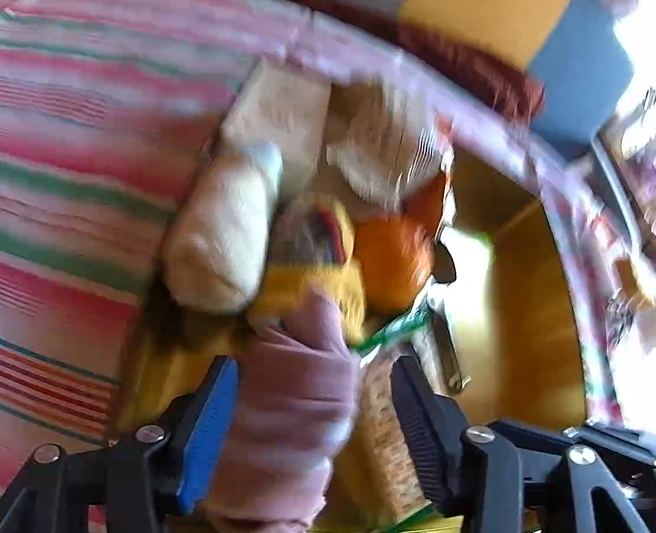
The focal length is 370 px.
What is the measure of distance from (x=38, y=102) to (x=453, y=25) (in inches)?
36.36

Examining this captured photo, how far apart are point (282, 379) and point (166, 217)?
117mm

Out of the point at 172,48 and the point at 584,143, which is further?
the point at 584,143

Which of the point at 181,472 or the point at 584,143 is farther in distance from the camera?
the point at 584,143

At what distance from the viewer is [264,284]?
0.507 ft

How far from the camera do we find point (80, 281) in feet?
0.498

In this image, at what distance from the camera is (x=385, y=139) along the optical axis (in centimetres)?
18.7

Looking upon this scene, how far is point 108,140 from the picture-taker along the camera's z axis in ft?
0.632

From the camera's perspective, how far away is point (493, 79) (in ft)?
1.916

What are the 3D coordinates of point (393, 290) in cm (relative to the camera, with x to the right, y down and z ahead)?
(3.4, 1.3, 18.6)

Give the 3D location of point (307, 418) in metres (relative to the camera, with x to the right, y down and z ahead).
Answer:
(-0.007, 0.055, 0.123)

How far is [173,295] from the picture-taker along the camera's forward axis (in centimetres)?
12.7

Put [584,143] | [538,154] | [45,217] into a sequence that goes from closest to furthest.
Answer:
[45,217] < [538,154] < [584,143]

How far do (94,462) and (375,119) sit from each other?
20.1 cm

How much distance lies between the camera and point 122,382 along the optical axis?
13.2 cm

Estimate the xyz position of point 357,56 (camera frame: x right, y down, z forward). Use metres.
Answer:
(0.035, -0.240, 0.366)

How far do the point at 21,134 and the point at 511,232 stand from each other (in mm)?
413

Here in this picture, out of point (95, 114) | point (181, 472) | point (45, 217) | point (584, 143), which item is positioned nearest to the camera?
point (181, 472)

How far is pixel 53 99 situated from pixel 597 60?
4.097 feet

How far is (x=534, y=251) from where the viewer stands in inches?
11.42

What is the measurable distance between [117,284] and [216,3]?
34.5 centimetres

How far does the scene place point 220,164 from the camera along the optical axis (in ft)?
0.483

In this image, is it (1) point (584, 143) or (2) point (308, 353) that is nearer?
(2) point (308, 353)
